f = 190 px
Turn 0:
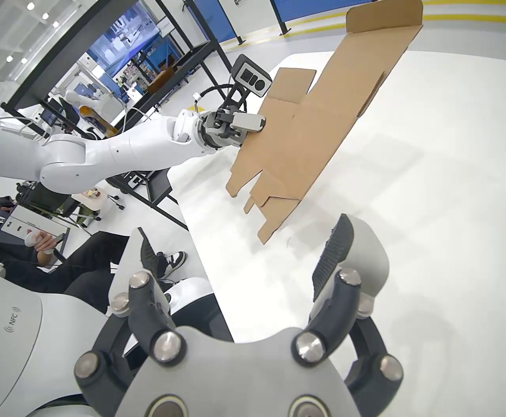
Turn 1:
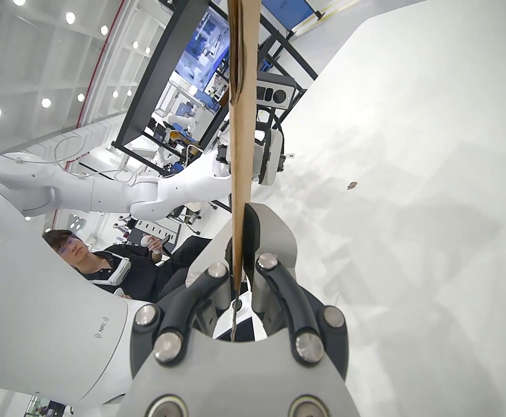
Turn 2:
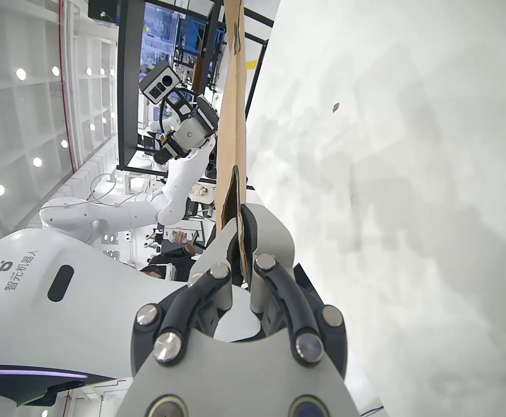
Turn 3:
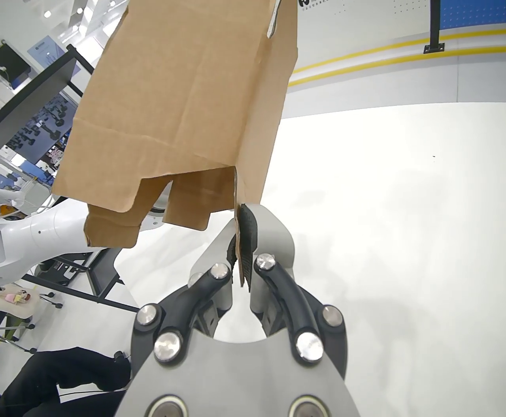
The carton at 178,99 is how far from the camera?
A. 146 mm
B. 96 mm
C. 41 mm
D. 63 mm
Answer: B
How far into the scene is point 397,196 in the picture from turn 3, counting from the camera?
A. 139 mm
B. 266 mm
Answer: B
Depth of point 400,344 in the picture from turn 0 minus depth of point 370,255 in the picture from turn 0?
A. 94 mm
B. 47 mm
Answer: A
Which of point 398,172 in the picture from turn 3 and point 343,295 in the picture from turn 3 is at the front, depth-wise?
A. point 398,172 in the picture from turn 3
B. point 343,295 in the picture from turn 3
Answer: B
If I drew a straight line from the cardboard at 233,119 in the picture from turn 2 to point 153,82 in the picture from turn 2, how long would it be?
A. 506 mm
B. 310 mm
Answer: B
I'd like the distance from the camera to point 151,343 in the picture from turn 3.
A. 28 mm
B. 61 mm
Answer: B
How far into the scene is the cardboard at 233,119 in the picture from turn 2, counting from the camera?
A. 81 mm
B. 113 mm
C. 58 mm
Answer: B
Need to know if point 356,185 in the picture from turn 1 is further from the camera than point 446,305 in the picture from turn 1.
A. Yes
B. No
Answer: A
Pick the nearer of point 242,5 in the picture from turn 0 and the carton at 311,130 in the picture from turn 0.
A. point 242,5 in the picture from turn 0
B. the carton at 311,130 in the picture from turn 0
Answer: B
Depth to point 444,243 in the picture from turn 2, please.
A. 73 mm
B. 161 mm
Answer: B
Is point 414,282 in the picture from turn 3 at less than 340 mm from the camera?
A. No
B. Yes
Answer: B
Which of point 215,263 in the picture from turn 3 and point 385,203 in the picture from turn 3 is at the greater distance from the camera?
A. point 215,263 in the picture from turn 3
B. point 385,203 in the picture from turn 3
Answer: B
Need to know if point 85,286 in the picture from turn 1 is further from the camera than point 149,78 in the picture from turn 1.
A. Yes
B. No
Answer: B
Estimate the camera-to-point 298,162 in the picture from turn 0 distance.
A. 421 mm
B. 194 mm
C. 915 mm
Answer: B
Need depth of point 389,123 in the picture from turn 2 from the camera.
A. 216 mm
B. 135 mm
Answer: A
